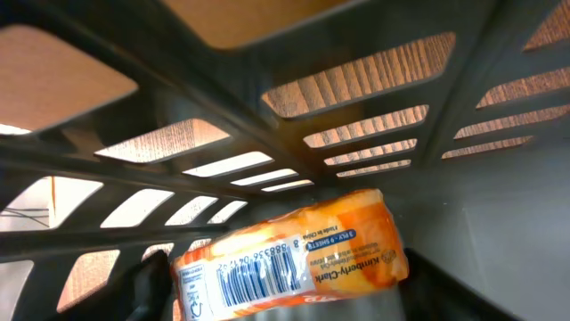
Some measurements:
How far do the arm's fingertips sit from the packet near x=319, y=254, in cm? About 2.3 centimetres from the packet near x=319, y=254.
